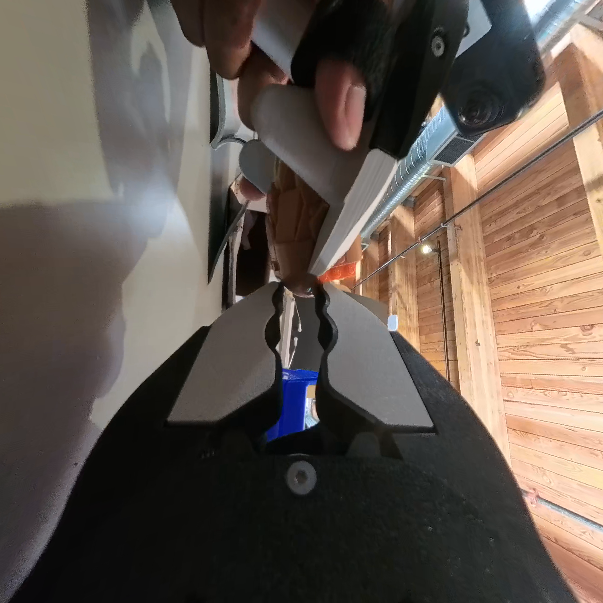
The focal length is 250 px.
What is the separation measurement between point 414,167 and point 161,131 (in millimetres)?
3669

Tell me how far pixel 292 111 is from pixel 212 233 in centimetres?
22.8

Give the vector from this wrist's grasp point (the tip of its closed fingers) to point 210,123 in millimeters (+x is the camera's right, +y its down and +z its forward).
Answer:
(-82, -152, 85)

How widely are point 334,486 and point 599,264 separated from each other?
2993 mm

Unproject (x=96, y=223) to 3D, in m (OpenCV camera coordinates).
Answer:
(-0.072, -0.028, 0.089)

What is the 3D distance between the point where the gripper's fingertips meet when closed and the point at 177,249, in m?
0.10

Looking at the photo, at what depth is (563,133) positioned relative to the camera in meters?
2.31

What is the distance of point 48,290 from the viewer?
0.07 metres

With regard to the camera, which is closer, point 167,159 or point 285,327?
point 167,159

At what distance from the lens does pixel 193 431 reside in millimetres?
61

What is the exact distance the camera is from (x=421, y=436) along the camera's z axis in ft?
0.20

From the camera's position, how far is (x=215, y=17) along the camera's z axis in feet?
0.34

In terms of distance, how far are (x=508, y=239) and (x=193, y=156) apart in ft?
11.23

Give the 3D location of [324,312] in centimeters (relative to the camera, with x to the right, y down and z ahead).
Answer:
(0.9, 0.4, 10.4)

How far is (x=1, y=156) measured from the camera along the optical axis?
5.5 centimetres

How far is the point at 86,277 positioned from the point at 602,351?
2.93 m

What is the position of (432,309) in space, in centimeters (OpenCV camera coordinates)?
(191.7, 11.7, 369.9)

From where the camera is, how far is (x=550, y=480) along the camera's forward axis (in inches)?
81.48

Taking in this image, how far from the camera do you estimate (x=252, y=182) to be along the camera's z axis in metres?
0.16

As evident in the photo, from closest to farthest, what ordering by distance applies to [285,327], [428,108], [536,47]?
[428,108] → [536,47] → [285,327]

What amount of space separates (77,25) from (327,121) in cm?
7.7

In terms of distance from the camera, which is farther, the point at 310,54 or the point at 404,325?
the point at 404,325

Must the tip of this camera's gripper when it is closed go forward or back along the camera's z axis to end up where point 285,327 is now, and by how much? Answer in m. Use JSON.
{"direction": "forward", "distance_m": 0.541}

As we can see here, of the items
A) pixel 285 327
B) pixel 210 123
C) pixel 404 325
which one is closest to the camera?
pixel 210 123

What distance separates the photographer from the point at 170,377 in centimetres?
7.4

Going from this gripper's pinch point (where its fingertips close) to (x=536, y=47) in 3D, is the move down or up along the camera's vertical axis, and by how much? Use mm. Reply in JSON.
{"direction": "up", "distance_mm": 122}

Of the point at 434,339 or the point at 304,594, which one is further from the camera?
the point at 434,339
